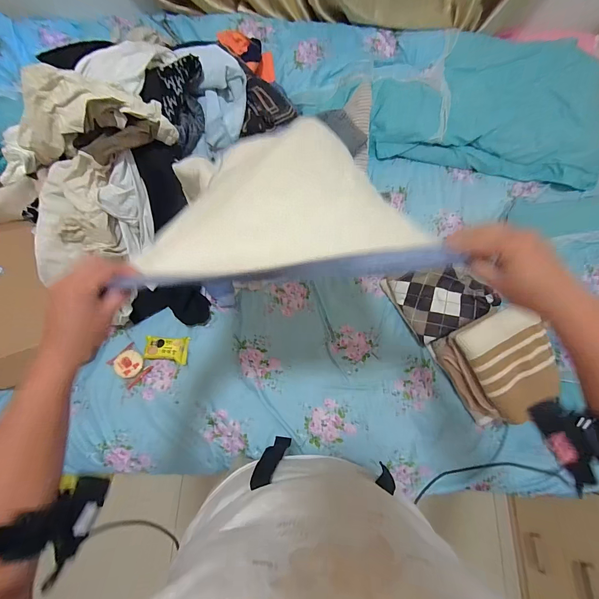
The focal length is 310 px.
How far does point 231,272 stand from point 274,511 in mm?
246

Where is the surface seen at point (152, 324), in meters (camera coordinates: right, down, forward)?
(-0.426, 0.072, 0.908)

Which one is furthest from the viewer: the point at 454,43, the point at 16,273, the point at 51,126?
the point at 454,43

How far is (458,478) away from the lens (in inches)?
30.29

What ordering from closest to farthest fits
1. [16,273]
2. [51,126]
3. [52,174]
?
[51,126]
[52,174]
[16,273]

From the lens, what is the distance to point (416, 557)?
0.243m

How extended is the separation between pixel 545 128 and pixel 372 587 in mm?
1229

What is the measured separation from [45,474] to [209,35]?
1.239m

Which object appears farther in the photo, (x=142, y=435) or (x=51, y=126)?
(x=142, y=435)

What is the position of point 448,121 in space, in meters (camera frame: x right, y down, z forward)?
(0.475, -0.569, 1.004)

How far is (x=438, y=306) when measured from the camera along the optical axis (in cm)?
83.0

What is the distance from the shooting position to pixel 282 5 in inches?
41.39

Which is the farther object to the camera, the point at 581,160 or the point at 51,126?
the point at 581,160

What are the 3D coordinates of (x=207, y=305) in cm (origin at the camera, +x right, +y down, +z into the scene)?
(-26.2, 1.7, 89.9)

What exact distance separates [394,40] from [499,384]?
3.703ft

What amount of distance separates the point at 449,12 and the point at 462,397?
1.192 meters

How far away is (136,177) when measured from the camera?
716mm

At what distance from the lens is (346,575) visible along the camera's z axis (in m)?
0.220

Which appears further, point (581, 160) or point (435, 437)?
point (581, 160)

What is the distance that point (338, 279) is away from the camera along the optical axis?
0.949 metres

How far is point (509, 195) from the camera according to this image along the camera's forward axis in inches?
39.27

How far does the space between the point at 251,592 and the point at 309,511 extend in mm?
107

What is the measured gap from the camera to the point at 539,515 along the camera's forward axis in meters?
0.931
